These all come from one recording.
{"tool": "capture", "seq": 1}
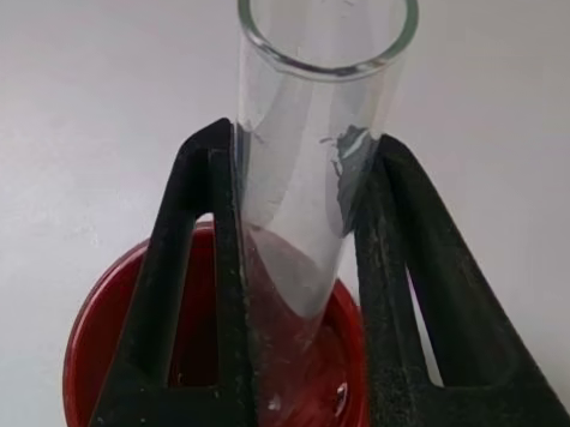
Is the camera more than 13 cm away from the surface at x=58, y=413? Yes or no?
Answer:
yes
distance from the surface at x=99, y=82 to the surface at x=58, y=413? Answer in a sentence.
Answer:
The distance separating the surface at x=99, y=82 and the surface at x=58, y=413 is roughly 13.6 cm.
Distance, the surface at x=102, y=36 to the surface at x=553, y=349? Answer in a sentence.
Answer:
The straight-line distance between the surface at x=102, y=36 and the surface at x=553, y=349 is 21.8 cm.
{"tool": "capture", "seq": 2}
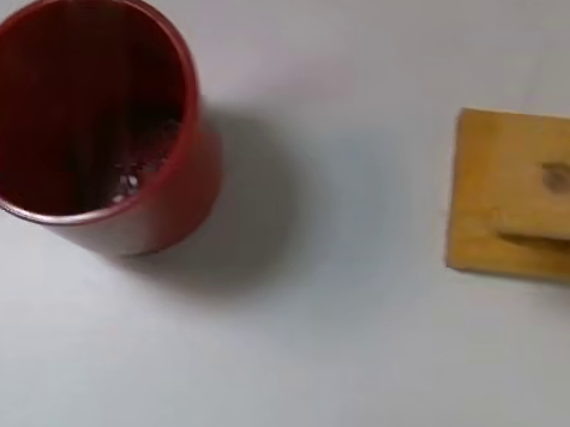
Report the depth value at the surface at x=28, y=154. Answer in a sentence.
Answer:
The distance from the camera to the surface at x=28, y=154 comes out to 29.1 cm.
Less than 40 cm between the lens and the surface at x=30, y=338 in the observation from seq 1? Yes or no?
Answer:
yes
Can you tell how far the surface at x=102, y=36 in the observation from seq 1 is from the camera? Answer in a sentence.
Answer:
As far as I can tell, the surface at x=102, y=36 in the observation from seq 1 is 32.6 cm from the camera.
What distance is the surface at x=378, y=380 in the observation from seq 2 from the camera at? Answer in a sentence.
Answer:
The depth of the surface at x=378, y=380 in the observation from seq 2 is 31.2 cm.
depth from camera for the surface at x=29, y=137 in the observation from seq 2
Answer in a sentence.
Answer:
The camera depth at the surface at x=29, y=137 in the observation from seq 2 is 29.3 cm.
